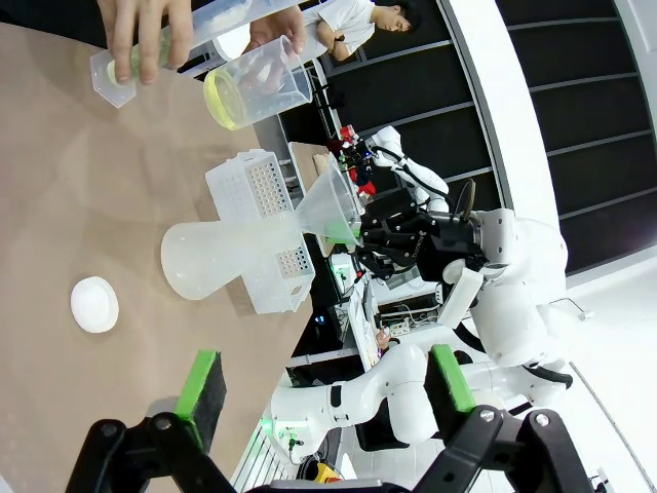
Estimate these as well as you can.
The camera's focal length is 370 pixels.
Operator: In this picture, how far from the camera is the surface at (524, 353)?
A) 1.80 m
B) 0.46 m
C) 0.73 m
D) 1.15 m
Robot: B
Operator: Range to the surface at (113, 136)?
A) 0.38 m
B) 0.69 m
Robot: A
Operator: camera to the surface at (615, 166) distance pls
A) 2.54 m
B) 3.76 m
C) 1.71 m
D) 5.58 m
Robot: B
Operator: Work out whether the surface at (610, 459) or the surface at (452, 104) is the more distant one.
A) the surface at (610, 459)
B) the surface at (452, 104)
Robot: B
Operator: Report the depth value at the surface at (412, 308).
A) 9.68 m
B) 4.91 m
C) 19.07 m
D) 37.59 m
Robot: B
